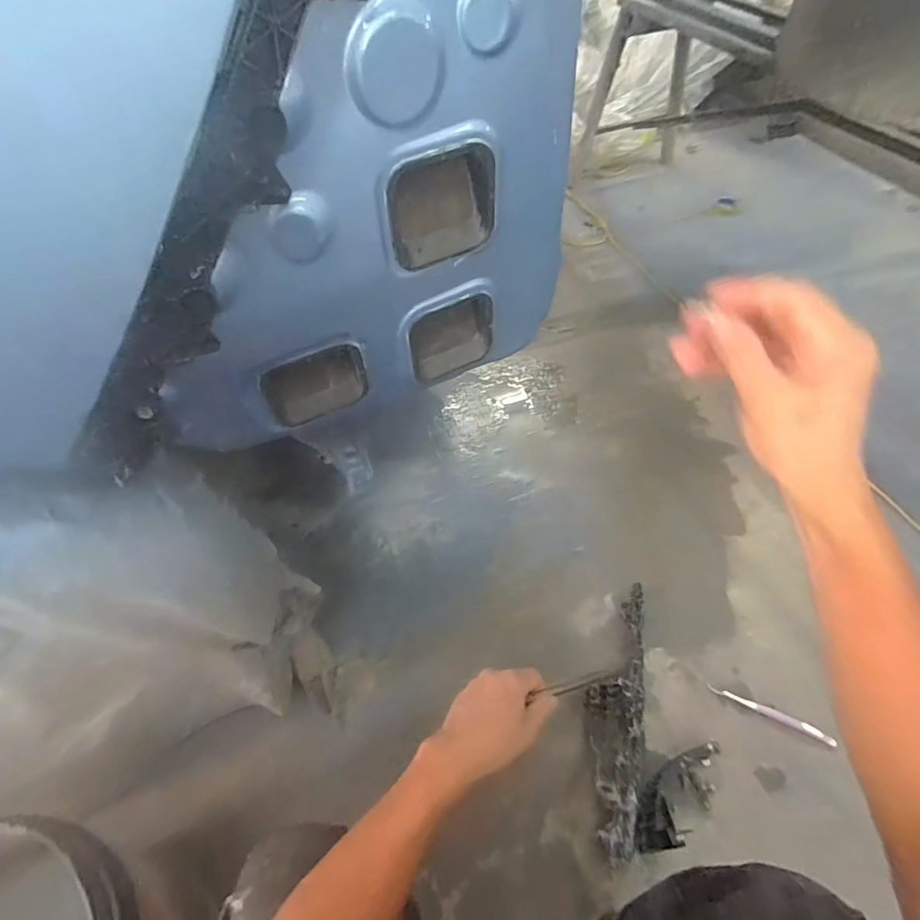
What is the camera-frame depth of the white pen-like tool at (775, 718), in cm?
79.6
